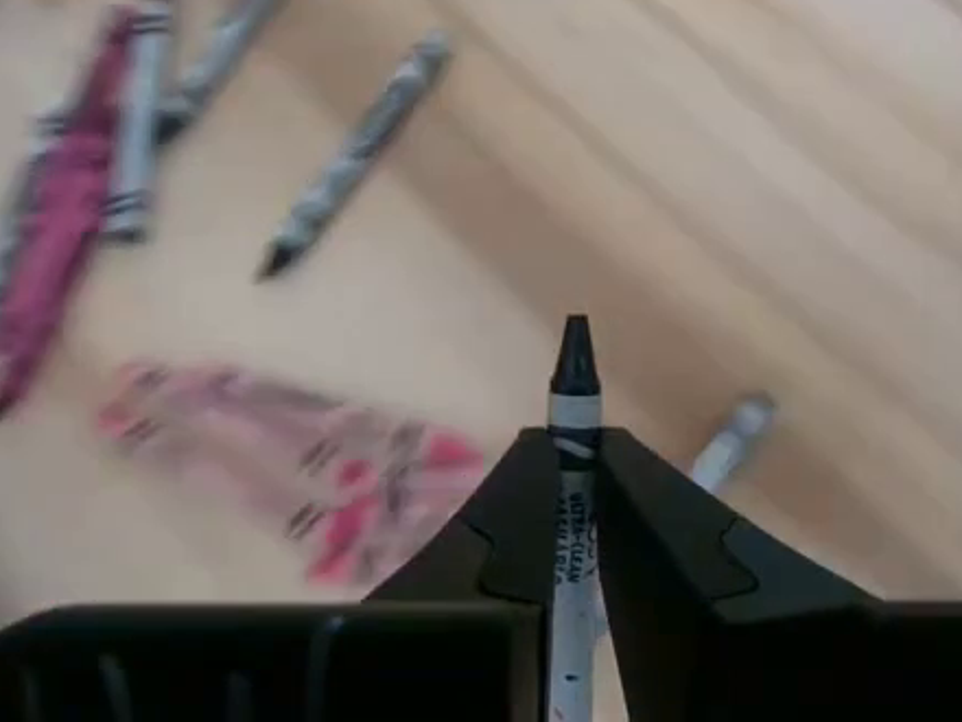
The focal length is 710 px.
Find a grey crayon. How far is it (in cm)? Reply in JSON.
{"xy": [151, 44], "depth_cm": 23.2}
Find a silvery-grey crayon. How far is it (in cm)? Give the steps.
Pixel: (315, 208)
Opposite edges: (264, 277), (445, 36)
Span in the image = √((445 - 264)² + (277 - 36)²) = 301 px
True span ≈ 9.4 cm
Depth = focal length × true span / span in the image = 710 × 9.4 / 301 = 22.2 cm
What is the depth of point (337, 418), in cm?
20.6
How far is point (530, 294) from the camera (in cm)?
20.6
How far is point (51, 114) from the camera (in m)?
0.237
